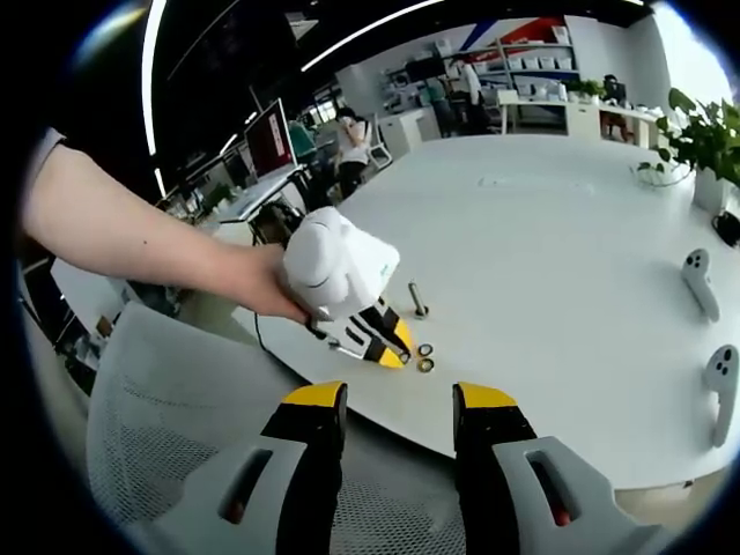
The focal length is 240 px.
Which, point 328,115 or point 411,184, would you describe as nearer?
point 411,184

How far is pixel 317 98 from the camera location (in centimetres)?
364.0

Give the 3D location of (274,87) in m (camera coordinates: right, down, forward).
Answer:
(-2.130, -3.699, 3.256)

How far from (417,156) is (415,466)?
1.033 metres

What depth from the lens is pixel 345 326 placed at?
22.6cm

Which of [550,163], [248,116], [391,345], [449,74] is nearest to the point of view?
[391,345]

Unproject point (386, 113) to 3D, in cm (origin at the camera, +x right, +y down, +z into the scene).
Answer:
(2.3, -310.1, 383.2)

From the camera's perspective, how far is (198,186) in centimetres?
333.5

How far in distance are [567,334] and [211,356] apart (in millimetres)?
454

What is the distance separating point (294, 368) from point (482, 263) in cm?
32.9

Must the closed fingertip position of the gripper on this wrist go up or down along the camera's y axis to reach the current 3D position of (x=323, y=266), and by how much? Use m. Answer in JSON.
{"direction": "up", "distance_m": 0.063}

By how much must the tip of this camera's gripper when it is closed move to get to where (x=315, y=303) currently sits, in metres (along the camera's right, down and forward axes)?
(-0.057, -0.040, 0.026)

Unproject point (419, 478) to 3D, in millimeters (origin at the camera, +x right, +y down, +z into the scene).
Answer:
(32, 188, 175)

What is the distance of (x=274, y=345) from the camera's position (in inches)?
15.22

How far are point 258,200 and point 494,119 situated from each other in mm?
4348

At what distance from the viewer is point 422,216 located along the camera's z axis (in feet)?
1.737

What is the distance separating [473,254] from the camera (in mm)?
379

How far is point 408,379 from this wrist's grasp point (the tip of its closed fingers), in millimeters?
150

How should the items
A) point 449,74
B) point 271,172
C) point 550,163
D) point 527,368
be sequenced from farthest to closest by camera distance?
point 449,74 > point 271,172 > point 550,163 > point 527,368

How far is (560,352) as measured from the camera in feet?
0.697

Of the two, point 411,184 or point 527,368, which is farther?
point 411,184

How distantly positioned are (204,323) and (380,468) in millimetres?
2834

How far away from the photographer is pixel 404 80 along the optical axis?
3223 millimetres

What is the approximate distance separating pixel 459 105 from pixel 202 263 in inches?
176.58

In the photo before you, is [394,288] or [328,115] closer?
[394,288]

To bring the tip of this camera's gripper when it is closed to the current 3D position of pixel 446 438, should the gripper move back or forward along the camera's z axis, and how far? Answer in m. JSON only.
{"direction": "forward", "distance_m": 0.070}

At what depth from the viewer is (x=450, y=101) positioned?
126.41 inches
